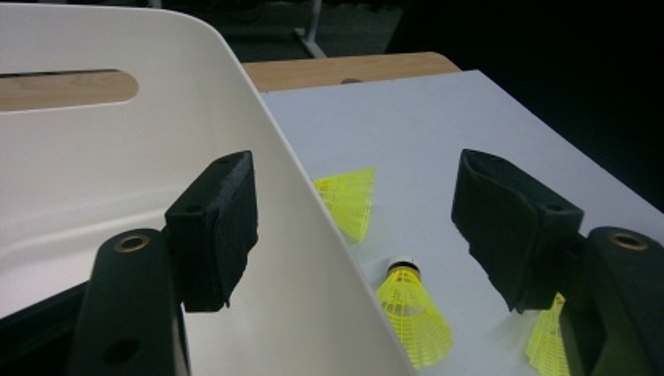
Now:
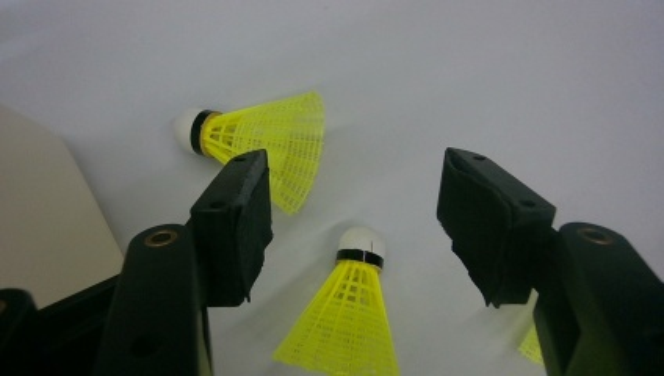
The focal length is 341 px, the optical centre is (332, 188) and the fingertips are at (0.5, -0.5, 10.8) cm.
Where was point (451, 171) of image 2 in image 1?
[468, 172]
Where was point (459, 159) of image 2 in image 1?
[477, 160]
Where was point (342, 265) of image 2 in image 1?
[393, 273]
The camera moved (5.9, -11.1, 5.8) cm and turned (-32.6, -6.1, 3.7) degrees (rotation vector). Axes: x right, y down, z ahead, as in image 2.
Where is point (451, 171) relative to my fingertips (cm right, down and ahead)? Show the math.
In image 1: (468, 172)
Lens distortion: small
Without the rotation = (468, 172) rotated by (32.6, 6.1, -3.7) degrees = (543, -76)
Disparity in y = -76 − 171 = -247 px
Pixels from centre = -76 − 188 = -264 px
Depth = (focal length × move down − pixels from centre × move ahead) / disparity = (341 × (-11.1) − (-264) × 5.8) / (-247) = (-3785.1 − (-1531.2)) / (-247) = -2253.9 / (-247) = 9.1 cm
Right of the camera = (x − centre x) × depth / focal length = (451 − 332) × 9.1 / 341 = 3.2 cm
Down from the camera = (y − centre y) × depth / focal length = (171 − 188) × 9.1 / 341 = -0.5 cm
From the fingertips = (right, down, depth) − fingertips = (3.2, -0.5, 9.1) − (0.5, -0.5, 10.8) = (2.7, 0.0, -1.7) cm
Is that point where the fingertips would close? maybe
